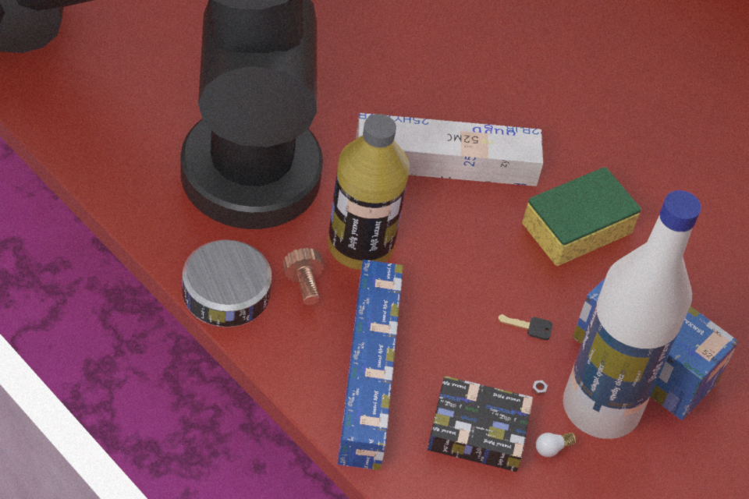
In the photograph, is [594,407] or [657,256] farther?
[594,407]

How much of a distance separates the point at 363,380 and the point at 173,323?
0.98 m

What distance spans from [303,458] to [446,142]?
0.76 m

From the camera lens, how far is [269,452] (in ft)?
7.59

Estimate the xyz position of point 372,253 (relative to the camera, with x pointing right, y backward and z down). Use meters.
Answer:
(-0.002, -1.607, 0.003)

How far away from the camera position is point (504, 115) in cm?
177.8

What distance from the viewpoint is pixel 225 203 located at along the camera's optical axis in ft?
5.31

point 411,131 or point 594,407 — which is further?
point 411,131

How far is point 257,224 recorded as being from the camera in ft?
5.36

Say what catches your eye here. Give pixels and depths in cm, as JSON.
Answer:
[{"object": "bulb", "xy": [553, 443], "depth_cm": 150.2}, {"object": "bolt", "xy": [304, 271], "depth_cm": 158.6}]

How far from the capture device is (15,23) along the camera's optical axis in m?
1.70

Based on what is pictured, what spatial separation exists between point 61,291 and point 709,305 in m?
1.13

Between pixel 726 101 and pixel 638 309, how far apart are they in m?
0.52

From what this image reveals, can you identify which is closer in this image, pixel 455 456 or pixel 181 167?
pixel 455 456

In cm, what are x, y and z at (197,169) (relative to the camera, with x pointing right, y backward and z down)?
(-17.7, -163.8, -8.0)

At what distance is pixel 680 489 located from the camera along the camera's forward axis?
59.47 inches

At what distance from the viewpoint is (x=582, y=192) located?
1667 mm

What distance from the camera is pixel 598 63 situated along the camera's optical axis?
1.84 meters
